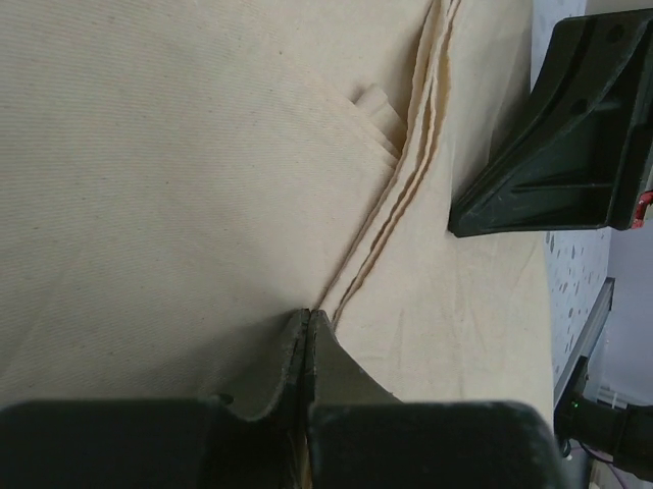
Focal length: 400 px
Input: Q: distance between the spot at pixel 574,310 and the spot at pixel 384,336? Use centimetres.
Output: 48.0
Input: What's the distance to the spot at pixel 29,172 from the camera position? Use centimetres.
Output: 8.2
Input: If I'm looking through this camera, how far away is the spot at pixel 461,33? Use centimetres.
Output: 20.1
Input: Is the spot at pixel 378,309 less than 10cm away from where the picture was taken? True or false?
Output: false
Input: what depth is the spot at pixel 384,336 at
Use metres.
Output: 0.193
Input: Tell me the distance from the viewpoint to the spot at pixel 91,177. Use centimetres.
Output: 9.1
